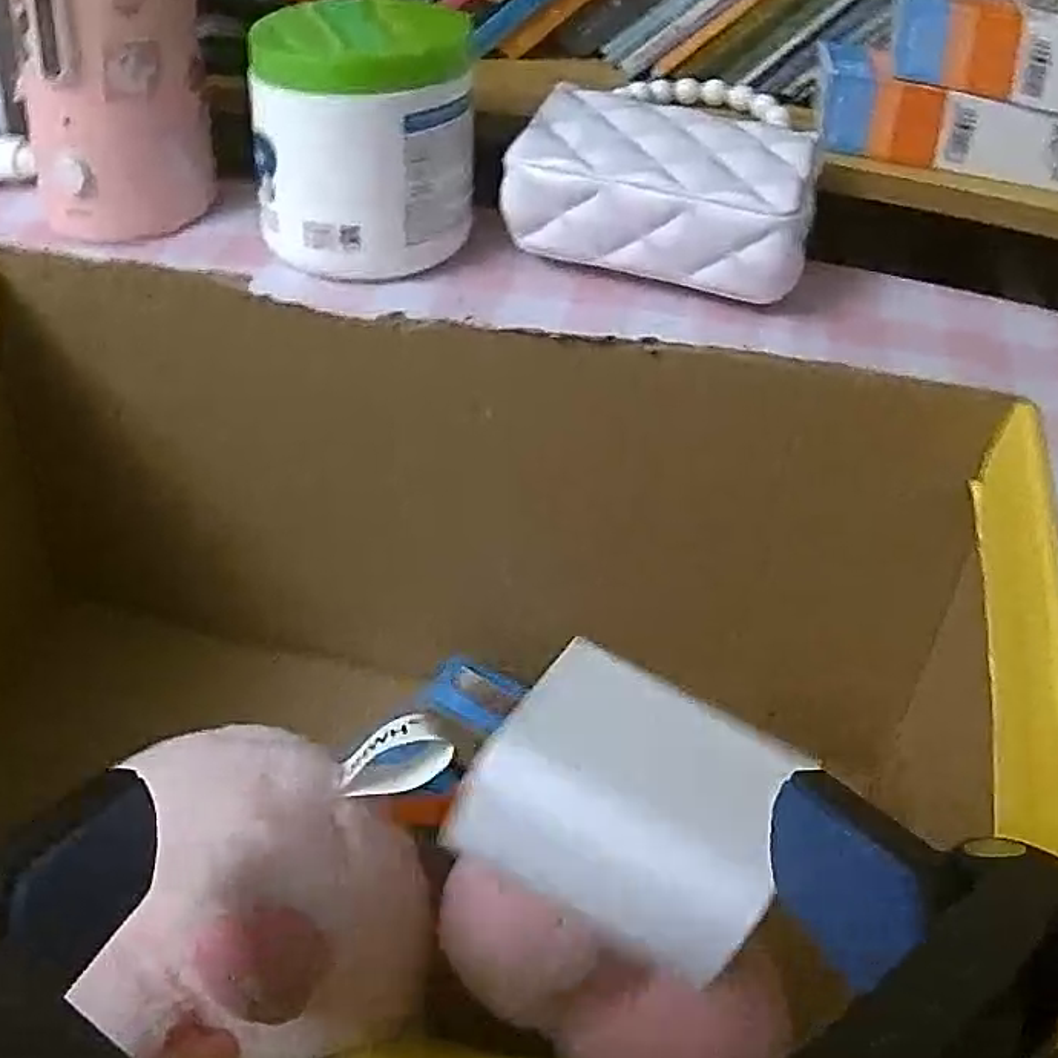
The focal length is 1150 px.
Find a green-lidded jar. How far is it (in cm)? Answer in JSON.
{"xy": [365, 141], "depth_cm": 42.4}
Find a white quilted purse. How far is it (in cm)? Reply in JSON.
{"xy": [661, 187], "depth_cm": 42.7}
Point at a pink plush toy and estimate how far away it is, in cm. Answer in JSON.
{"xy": [255, 877], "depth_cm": 17.3}
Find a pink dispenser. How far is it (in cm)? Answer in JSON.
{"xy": [109, 65], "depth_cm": 44.8}
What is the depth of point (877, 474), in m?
0.219
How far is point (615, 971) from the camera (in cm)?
17.8
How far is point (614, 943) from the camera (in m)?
0.177
